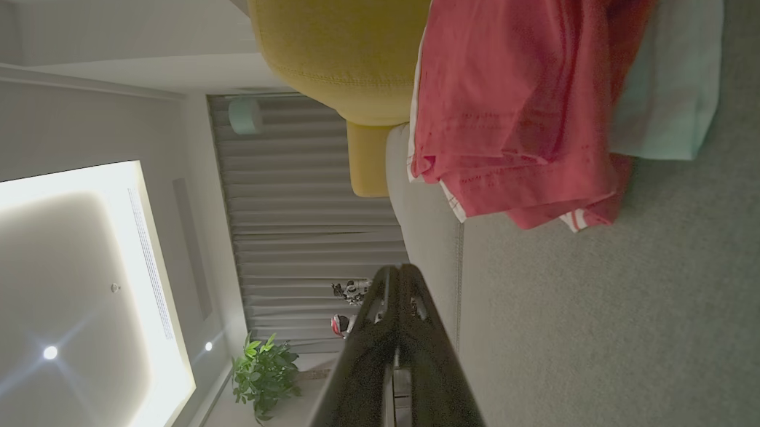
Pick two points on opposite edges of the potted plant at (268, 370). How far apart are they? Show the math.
True size ≈ 72.9 cm
Edges: (237, 402), (289, 350)
Apparent size = √((289 − 237)² + (402 − 350)²) = 74 px
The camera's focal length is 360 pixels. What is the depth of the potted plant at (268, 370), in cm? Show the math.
Distance from the camera = focal length × true size / apparent size = 360 × 72.9 / 74 = 354.6 cm
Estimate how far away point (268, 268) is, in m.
4.141
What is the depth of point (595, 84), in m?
0.119
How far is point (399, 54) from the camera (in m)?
0.517
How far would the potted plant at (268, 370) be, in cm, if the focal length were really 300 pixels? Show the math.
Distance from the camera = focal length × true size / apparent size = 300 × 72.9 / 74 = 295.5 cm
